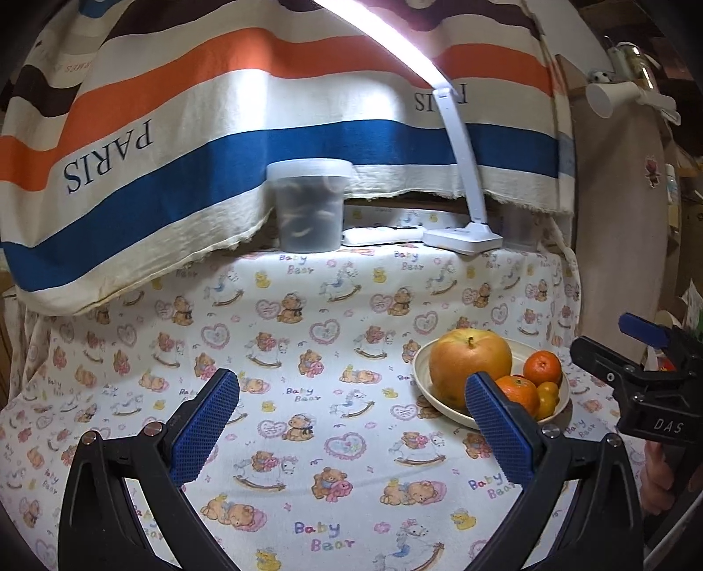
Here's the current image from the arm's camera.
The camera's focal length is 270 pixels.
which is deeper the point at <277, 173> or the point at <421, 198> point at <421, 198>
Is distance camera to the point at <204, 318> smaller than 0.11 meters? nope
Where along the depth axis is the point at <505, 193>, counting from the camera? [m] 0.328
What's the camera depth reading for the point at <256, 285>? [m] 0.282
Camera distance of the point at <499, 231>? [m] 0.404
